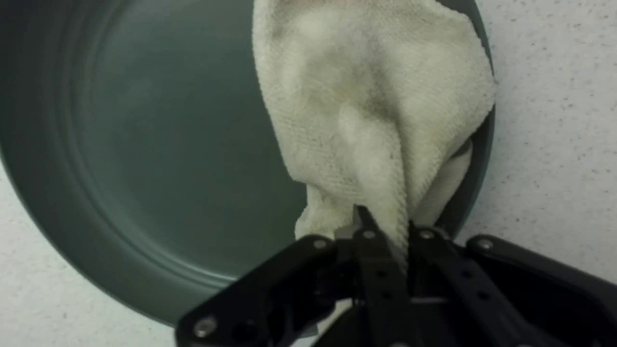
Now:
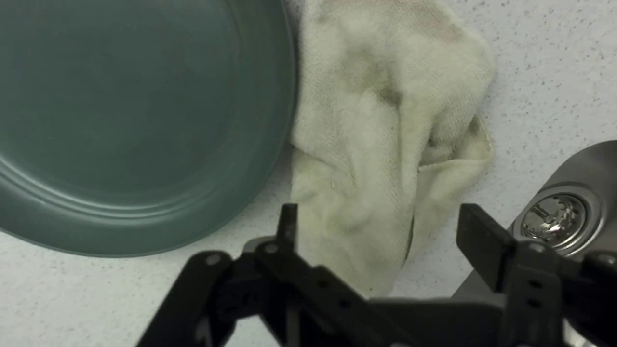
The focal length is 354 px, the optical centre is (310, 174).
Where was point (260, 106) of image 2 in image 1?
hidden
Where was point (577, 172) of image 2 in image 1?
out of view
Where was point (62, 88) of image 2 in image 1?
[213, 183]
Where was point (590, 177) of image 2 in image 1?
out of view
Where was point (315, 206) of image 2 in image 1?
hidden
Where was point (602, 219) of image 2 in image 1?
out of view
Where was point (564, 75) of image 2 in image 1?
out of view
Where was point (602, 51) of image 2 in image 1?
out of view
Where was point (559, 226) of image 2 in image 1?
out of view
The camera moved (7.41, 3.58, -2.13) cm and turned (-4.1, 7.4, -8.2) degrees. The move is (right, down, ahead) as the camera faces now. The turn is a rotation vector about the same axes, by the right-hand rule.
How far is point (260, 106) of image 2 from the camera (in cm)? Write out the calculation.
In image 1: hidden, so can't triangulate
Depth by eye ≈ 22.9 cm
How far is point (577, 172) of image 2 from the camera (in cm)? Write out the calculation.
In image 1: out of view, so can't triangulate
Depth by eye ≈ 42.5 cm
